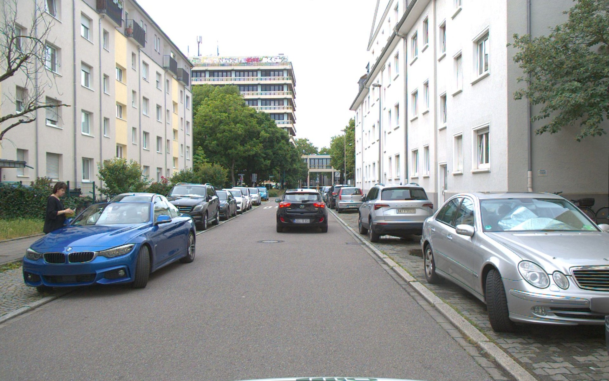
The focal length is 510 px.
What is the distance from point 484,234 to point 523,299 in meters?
1.32

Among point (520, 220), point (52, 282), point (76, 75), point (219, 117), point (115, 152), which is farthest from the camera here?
point (219, 117)

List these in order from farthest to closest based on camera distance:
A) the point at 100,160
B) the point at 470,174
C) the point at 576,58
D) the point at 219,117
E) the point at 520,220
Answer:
the point at 219,117
the point at 100,160
the point at 470,174
the point at 576,58
the point at 520,220

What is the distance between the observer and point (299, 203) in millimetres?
16989

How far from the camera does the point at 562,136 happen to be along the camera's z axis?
15.7 metres

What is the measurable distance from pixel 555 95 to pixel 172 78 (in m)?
44.4

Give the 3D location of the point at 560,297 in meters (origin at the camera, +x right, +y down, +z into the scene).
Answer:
(2.37, 0.99, 4.82)

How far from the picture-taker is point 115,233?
8.04m

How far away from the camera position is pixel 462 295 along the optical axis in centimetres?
719

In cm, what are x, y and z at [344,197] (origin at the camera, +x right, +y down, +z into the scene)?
(210, 55, 3021)

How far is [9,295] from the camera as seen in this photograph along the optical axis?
7.91 metres

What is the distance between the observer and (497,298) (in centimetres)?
533

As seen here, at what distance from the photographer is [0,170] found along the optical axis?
22.3 meters

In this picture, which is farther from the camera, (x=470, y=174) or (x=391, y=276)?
(x=470, y=174)

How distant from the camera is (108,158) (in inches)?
1352

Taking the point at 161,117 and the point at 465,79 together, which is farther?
the point at 161,117

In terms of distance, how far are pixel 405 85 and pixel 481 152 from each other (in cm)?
1258

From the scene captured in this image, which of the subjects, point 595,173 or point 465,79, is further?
point 465,79

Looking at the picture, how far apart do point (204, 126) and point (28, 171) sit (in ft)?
178

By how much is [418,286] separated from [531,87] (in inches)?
296

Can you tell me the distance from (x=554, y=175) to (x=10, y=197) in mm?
17871

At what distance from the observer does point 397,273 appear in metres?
9.28

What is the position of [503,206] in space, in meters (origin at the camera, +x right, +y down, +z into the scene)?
(3.15, 0.30, 8.31)
